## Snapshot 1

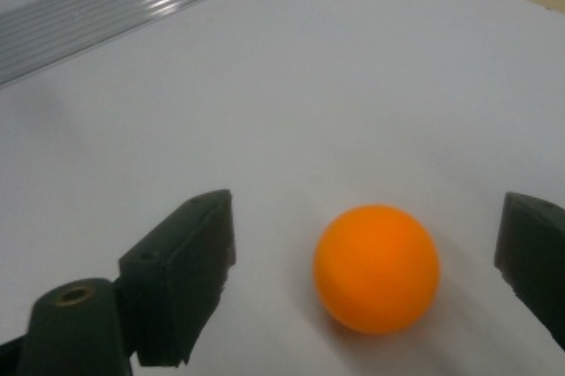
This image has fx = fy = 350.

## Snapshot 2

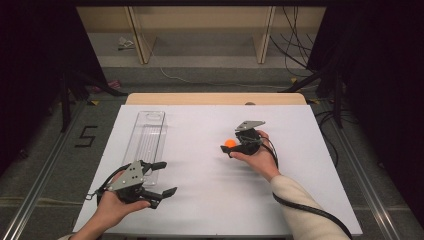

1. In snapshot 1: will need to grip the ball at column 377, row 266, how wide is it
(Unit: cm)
Approximately 3.8 centimetres.
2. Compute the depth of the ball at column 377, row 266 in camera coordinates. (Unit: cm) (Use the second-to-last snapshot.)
Approximately 10.0 centimetres.
